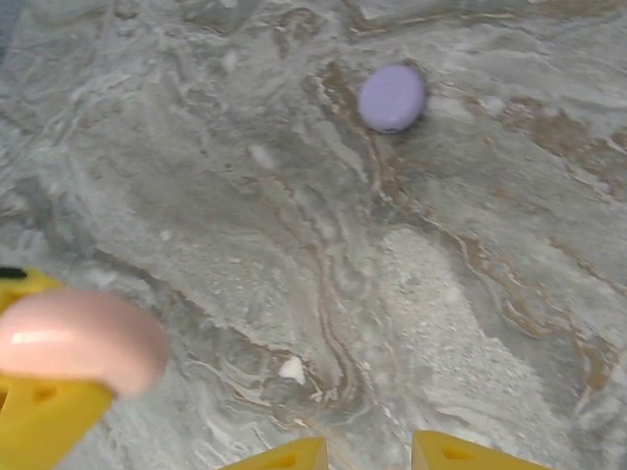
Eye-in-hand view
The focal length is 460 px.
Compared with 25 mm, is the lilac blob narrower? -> No.
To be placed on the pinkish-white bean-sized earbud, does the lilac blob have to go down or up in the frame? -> Down.
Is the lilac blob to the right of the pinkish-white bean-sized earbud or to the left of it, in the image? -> Right.
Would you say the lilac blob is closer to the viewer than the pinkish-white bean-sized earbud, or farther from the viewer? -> Farther.
